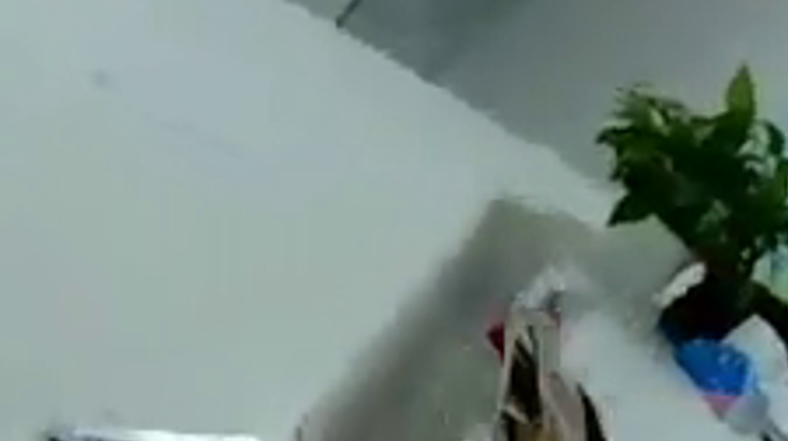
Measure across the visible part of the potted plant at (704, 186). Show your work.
Real size ≈ 35.2 cm
Edges: (660, 96), (760, 297)
Apparent size = √((760 − 660)² + (297 − 96)²) = 225 px
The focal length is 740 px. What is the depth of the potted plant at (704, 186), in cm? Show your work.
Depth = focal length × real size ÷ apparent size = 740 × 35.2 ÷ 225 = 115.8 cm
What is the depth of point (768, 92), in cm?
243.6
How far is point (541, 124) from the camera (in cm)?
293.9
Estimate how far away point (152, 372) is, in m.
0.337
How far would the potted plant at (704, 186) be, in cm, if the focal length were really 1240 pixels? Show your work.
Depth = focal length × real size ÷ apparent size = 1240 × 35.2 ÷ 225 = 194.0 cm
